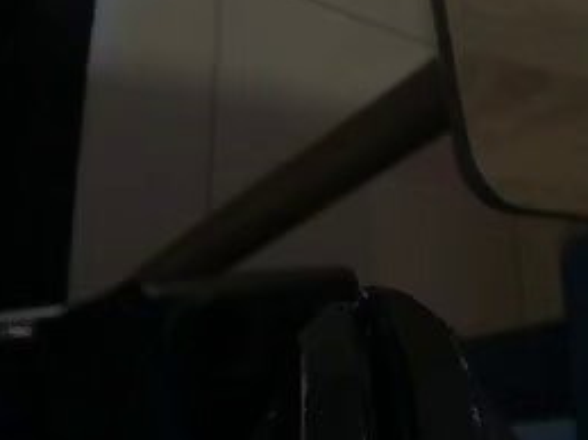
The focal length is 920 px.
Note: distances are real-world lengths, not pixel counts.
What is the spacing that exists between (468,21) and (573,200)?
0.316ft

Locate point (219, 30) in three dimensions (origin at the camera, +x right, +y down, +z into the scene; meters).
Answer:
(-0.096, -0.248, 1.170)

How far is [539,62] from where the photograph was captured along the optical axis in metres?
0.436

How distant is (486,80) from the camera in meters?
0.410

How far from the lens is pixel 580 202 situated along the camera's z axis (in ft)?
1.398

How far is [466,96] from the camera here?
1.313ft

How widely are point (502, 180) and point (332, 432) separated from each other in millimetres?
335

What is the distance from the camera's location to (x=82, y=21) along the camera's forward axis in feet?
3.472

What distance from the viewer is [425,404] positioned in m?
0.081

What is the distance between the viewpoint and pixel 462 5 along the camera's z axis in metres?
0.415

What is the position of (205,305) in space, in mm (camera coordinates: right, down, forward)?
(-11, 10, 110)

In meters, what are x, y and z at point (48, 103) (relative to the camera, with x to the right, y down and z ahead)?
(-0.272, -0.132, 1.008)

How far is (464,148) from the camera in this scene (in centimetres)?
39.7

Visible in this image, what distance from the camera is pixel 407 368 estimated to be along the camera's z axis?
86 millimetres
